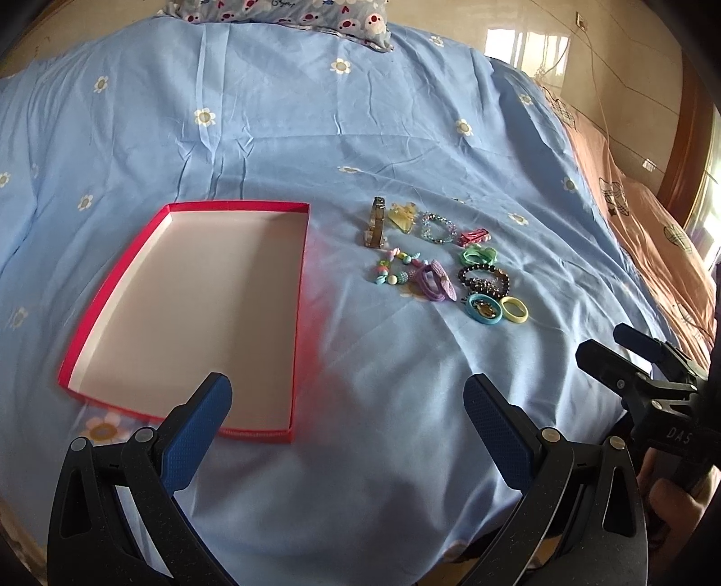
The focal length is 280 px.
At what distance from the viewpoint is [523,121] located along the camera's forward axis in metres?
0.55

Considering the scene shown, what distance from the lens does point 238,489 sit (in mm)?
133

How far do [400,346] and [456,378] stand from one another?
53 millimetres

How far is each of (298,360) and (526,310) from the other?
242 mm

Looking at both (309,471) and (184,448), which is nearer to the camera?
(184,448)

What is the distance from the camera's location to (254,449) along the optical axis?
15.6 cm

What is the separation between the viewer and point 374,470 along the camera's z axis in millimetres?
149

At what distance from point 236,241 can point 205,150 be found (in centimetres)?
30.2

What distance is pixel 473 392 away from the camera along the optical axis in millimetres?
96

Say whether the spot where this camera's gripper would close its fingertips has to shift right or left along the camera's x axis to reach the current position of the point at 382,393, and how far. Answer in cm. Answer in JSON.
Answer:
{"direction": "right", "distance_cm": 2.5}

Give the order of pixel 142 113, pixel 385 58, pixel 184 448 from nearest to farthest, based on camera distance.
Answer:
pixel 184 448
pixel 142 113
pixel 385 58

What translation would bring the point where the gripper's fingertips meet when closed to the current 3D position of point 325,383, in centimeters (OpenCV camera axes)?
(-1.7, 2.8, 6.5)

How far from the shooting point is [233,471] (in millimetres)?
142

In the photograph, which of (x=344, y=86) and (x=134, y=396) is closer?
(x=134, y=396)

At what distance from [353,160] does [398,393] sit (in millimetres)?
465

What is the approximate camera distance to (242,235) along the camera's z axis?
1.065 ft

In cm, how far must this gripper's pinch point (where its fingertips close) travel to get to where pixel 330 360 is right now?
8.1

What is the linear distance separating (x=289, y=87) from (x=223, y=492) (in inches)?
26.32

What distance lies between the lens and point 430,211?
403 mm

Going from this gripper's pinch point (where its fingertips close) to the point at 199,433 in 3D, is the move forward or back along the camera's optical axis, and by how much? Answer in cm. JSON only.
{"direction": "back", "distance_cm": 5.7}

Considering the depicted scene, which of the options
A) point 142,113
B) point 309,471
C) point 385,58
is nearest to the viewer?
point 309,471

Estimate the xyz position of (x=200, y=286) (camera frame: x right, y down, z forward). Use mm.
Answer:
(-151, -10, 257)

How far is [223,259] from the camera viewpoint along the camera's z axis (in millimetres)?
291

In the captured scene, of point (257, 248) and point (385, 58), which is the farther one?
point (385, 58)

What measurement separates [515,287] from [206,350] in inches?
13.38

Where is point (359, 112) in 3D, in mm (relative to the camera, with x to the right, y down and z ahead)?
(26, -406, 516)

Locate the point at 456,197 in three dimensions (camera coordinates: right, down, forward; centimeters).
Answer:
(20.0, -18.2, 46.1)
